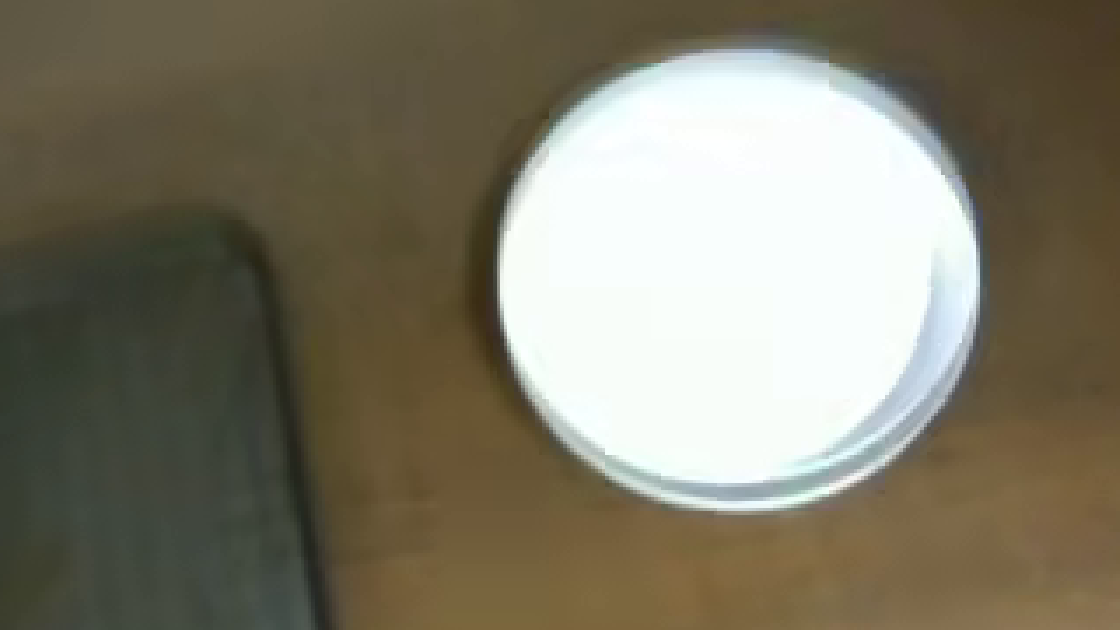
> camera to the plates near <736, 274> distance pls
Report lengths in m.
0.478 m
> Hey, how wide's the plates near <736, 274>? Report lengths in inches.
7.5 in
